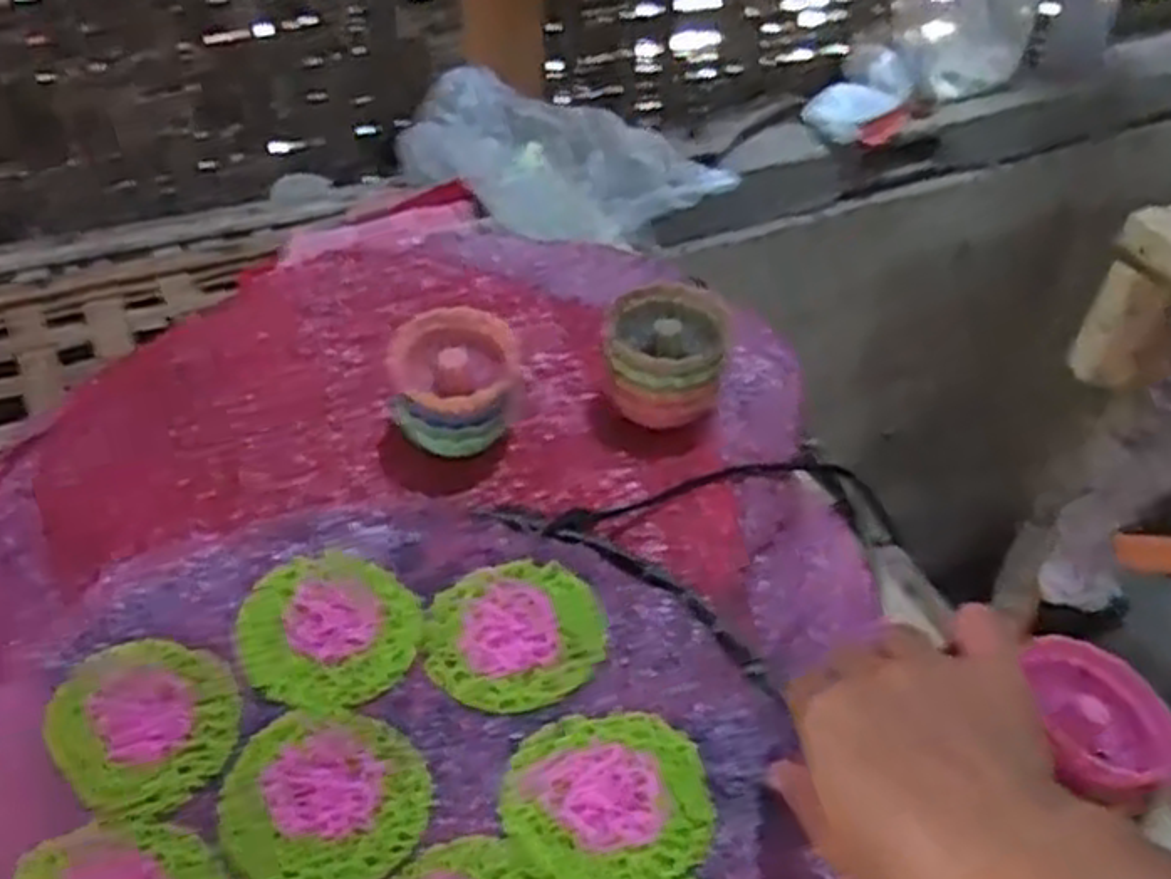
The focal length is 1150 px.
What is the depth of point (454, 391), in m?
0.551
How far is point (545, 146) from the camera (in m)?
0.726
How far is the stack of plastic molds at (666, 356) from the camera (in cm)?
58.5
